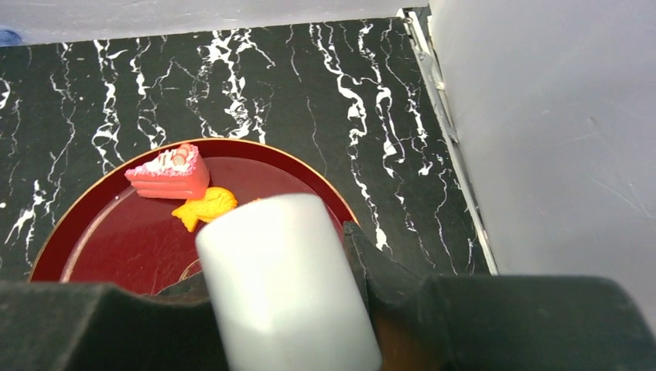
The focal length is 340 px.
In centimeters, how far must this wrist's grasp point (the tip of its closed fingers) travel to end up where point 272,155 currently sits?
21.7

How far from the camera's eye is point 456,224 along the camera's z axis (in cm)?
37.3

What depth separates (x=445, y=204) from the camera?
0.380 metres

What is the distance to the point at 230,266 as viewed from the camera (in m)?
0.080

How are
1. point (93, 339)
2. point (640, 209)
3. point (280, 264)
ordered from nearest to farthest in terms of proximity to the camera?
1. point (93, 339)
2. point (280, 264)
3. point (640, 209)

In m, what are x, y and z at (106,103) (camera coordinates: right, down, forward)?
(-0.249, -0.095, 0.372)

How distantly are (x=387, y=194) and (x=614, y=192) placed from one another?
0.196 metres

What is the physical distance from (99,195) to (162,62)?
0.178m

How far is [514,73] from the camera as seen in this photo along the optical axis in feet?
1.091

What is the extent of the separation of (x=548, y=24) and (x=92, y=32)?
484 mm

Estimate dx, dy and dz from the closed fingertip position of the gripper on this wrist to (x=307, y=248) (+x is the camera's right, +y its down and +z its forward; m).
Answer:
(0.002, -0.002, -0.062)

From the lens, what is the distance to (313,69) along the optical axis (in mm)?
420

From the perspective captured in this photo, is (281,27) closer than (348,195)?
No

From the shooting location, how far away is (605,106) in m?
0.241

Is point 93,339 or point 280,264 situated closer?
point 93,339

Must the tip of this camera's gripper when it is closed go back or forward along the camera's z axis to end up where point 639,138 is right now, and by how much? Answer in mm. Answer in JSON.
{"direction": "forward", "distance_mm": 72}

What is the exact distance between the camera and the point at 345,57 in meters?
0.432

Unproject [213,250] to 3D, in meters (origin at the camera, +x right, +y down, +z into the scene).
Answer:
(-0.029, 0.015, 0.083)

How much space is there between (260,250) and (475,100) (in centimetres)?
39.8

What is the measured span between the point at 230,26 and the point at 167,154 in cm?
20.7

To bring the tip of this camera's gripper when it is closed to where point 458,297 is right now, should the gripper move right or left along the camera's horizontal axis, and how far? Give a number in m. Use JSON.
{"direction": "right", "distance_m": 0.021}

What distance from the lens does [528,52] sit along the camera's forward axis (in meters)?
0.309

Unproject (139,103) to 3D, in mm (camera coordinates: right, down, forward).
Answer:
(-214, -96, 377)

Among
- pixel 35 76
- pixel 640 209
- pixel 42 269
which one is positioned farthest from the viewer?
pixel 35 76

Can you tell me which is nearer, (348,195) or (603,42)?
(603,42)

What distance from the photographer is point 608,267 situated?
0.257 m

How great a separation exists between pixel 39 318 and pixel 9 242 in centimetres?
39.6
